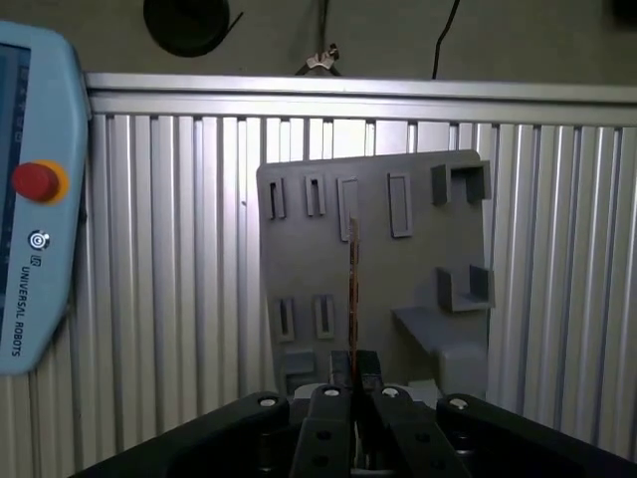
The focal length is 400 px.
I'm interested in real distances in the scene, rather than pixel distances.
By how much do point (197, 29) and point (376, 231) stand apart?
98.8cm

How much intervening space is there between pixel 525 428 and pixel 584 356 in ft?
1.181

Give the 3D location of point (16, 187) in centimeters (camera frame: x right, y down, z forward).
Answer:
(-23.7, -4.3, 30.4)

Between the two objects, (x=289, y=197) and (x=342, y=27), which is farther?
(x=342, y=27)

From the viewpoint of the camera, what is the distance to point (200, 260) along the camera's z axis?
0.368 meters

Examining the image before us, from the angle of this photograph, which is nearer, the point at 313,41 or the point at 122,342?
the point at 122,342

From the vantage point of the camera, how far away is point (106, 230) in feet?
1.180

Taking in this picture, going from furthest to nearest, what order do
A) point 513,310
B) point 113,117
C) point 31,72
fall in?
point 513,310, point 113,117, point 31,72

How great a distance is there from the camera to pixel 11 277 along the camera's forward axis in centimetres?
32.9

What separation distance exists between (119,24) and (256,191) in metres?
1.053

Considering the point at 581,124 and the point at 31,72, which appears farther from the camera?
the point at 581,124

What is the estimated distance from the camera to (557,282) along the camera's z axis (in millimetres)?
380

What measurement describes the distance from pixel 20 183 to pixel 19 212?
0.107 ft

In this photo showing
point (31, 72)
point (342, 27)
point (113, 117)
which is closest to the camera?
point (31, 72)

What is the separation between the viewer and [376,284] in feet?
1.204

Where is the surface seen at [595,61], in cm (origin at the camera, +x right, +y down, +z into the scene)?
(81.0, -53.3, 114.0)

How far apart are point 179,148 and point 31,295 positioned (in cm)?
17.7

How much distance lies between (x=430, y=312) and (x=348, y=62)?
94.3 cm

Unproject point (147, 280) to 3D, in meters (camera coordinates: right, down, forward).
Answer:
(-0.160, 0.035, 0.365)

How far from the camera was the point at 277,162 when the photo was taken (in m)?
0.354

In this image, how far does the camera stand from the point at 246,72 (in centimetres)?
110.9

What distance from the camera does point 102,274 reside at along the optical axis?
1.192ft

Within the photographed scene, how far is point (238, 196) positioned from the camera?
0.363 meters
